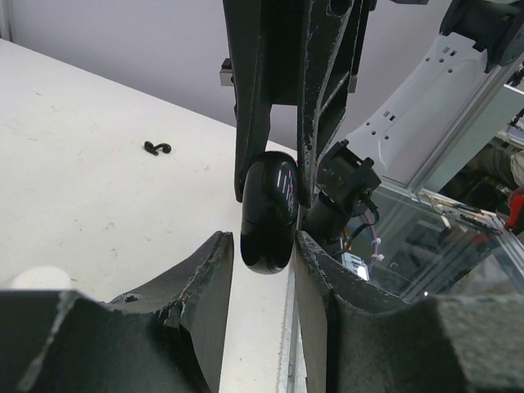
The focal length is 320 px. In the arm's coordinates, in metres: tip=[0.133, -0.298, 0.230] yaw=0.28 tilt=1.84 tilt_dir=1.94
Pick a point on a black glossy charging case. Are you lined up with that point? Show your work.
Black glossy charging case: pixel (266, 205)
Spot straight below the gripper: (262, 238)
Gap right in the image ~ -0.008 m
Gap up in the image ~ -0.018 m (measured in the arm's xy plane; from this camera angle, the point appears above the landing spot)
Image right, in the arm's axes = (cos(yaw), sin(yaw)) = (cos(0.28), sin(0.28)) = (0.961, 0.276)
Image up, in the arm's axes = (-sin(yaw), cos(yaw)) = (-0.276, 0.961)
Move = gap right * image right + gap up * image up = -0.008 * (0.961, 0.276) + (-0.018) * (-0.276, 0.961) = (-0.003, -0.020) m
New position = tip + move = (0.133, -0.298) + (-0.003, -0.020) = (0.130, -0.318) m
Length of the move = sqrt((-0.003)**2 + (-0.020)**2) = 0.02022 m
Lined up (within 0.02 m)? 0.02022 >= 0.02, so no
